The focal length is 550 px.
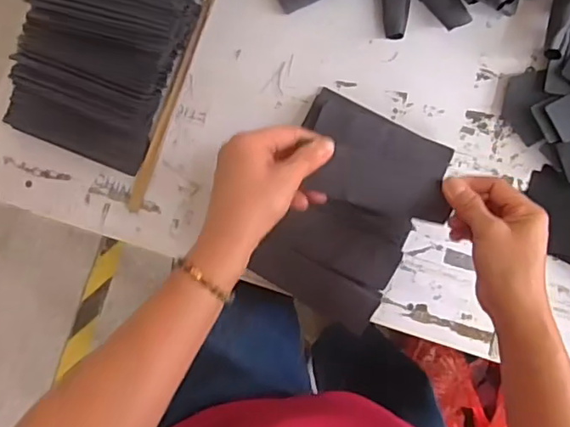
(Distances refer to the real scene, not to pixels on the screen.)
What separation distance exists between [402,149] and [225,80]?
0.723 ft

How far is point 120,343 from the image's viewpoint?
0.406 metres

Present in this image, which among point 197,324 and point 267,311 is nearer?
point 197,324

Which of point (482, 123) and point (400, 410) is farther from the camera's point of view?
point (400, 410)

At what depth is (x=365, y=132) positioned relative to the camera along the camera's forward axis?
0.603 meters

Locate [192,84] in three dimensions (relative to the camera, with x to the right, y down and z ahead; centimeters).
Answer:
(-10.6, -15.2, 64.5)

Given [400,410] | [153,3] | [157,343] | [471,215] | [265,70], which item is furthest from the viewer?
[400,410]

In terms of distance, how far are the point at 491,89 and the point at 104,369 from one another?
0.476 m

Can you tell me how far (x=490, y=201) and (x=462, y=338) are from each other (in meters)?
0.203

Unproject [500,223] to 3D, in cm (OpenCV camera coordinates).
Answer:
(17.4, 0.7, 43.1)

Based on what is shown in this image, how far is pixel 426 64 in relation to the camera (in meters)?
0.608

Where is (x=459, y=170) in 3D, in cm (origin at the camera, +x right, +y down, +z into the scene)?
(20.0, -5.0, 61.0)

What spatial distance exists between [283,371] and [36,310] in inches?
40.66

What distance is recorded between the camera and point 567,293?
599mm

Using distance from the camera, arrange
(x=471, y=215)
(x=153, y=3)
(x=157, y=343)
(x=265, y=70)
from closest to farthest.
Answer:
(x=157, y=343), (x=471, y=215), (x=153, y=3), (x=265, y=70)

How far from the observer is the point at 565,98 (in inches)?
22.51

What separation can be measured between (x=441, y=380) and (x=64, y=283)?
36.86 inches

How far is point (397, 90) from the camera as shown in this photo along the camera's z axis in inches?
24.17

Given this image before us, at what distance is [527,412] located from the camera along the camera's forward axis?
1.348ft

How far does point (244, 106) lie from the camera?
640 mm

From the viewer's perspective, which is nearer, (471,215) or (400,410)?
(471,215)

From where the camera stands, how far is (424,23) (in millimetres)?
611

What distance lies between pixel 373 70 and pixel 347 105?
0.056m
